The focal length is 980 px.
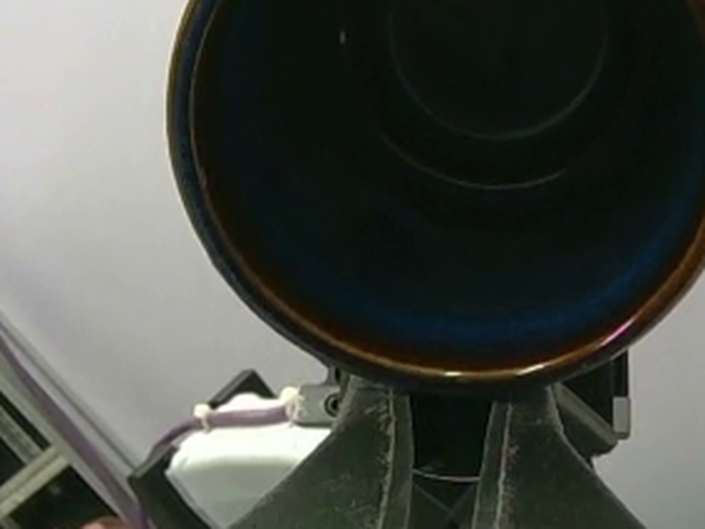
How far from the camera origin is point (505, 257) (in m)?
0.134

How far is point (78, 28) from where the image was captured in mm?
763

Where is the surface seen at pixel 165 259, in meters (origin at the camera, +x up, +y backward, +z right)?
(0.004, -0.797, -0.144)

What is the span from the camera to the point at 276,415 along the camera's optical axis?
49.5cm

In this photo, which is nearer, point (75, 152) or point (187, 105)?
point (187, 105)

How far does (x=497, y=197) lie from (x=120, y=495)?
0.733 m

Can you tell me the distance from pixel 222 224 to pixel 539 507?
0.051m

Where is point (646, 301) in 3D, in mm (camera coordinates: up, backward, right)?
(-4, -108, 34)

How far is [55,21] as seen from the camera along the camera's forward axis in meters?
0.765

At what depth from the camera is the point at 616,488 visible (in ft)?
2.568

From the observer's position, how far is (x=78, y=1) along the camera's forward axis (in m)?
0.758

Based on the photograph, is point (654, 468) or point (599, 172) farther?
point (654, 468)

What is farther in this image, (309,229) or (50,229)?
(50,229)

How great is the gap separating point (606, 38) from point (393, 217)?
0.039 metres

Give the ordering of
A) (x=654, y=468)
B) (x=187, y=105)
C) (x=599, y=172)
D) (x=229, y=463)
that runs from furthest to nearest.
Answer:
(x=654, y=468), (x=229, y=463), (x=599, y=172), (x=187, y=105)

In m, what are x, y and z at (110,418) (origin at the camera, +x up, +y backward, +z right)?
(-0.126, -0.838, -0.195)

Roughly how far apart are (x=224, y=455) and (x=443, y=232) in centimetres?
38.9

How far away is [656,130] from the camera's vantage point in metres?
0.121

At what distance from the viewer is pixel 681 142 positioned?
0.113 metres

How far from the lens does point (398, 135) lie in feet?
0.468

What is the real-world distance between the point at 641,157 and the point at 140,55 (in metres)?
0.680

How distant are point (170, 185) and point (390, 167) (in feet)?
2.159

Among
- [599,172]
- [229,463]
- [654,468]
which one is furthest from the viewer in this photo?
[654,468]
